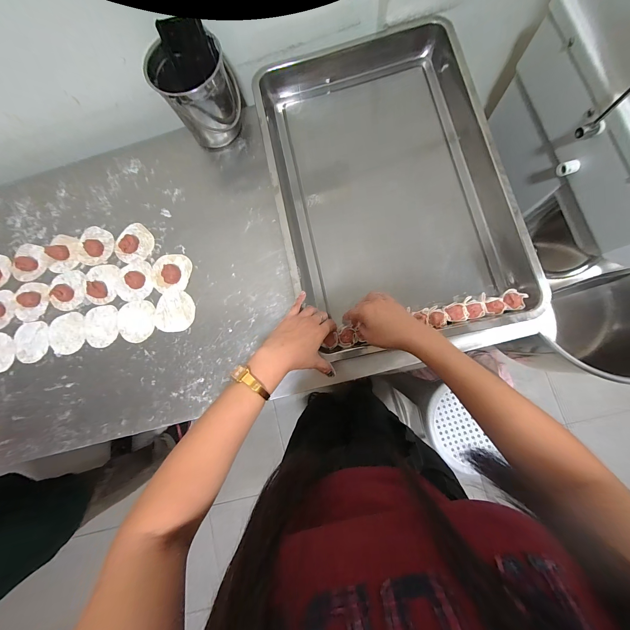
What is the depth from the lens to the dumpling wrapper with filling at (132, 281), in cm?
54.3
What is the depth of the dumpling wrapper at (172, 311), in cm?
53.4
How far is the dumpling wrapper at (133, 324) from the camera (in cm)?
53.8
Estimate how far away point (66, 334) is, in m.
0.552
